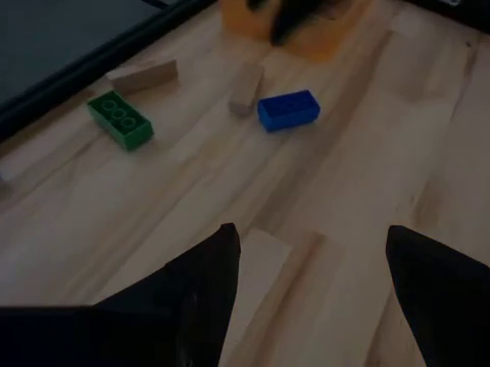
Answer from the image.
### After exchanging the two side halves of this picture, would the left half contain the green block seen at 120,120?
no

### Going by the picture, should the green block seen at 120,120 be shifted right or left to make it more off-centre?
left

